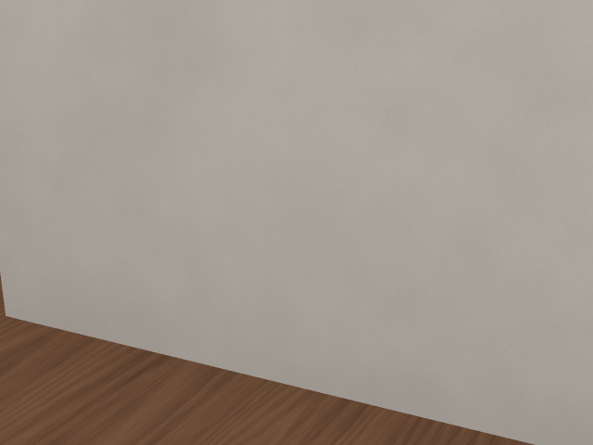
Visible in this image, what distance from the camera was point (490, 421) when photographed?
1.004 ft

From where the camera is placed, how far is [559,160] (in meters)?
0.267

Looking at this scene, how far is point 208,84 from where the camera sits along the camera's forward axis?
307 mm

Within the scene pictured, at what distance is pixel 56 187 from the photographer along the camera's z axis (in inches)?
13.72

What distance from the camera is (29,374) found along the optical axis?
0.341 metres

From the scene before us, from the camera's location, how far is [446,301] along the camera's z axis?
298 millimetres

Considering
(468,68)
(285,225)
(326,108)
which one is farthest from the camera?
(285,225)

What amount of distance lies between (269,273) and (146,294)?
54mm

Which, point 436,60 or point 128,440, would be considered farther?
point 128,440

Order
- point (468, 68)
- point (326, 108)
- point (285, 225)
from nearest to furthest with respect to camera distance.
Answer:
1. point (468, 68)
2. point (326, 108)
3. point (285, 225)

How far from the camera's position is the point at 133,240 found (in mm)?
342

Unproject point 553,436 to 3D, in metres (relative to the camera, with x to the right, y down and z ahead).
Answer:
(0.082, 0.068, 0.298)

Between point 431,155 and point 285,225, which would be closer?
point 431,155

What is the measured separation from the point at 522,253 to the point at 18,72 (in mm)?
188

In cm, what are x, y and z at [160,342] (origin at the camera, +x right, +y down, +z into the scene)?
(-5.1, 4.5, 35.3)

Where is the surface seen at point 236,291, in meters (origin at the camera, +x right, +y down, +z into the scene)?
(-0.021, 0.024, 0.331)

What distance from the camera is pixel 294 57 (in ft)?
0.953

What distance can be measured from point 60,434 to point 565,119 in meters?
0.187

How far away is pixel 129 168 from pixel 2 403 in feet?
0.303

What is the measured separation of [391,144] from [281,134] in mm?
37

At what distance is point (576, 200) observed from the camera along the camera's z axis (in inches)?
10.60

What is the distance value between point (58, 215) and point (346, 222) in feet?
0.383
